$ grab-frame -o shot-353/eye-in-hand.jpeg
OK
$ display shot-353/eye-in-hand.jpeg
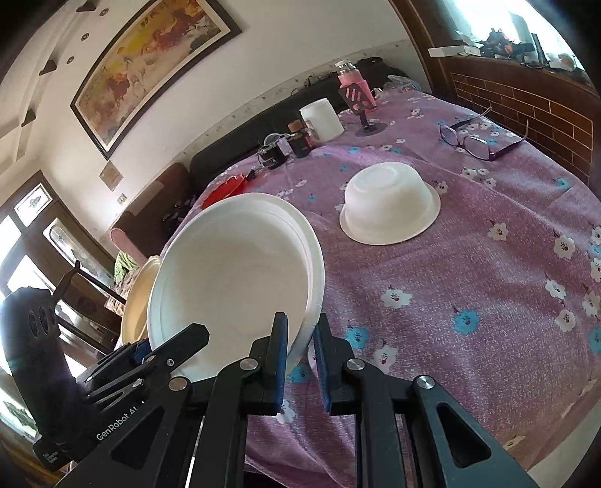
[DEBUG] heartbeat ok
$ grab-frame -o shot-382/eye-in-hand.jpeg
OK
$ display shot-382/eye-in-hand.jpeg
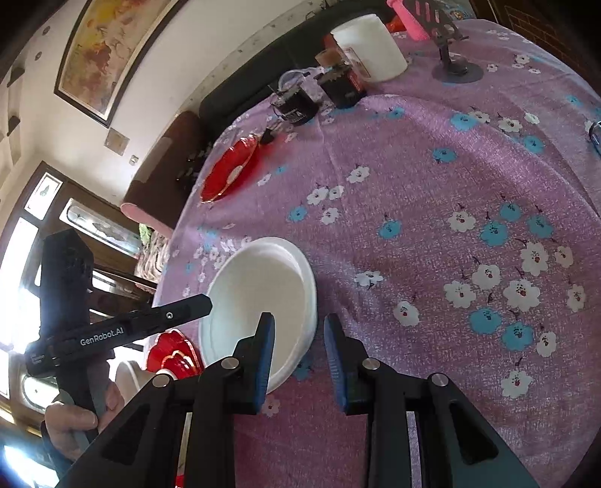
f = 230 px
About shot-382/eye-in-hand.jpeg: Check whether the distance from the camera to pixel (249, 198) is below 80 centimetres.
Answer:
Yes.
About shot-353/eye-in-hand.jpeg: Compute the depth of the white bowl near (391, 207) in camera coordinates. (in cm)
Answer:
22.2 centimetres.
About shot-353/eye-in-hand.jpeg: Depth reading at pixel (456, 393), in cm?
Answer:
10.3 centimetres.
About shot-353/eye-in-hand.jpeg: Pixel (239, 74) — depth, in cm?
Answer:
135.4 centimetres.
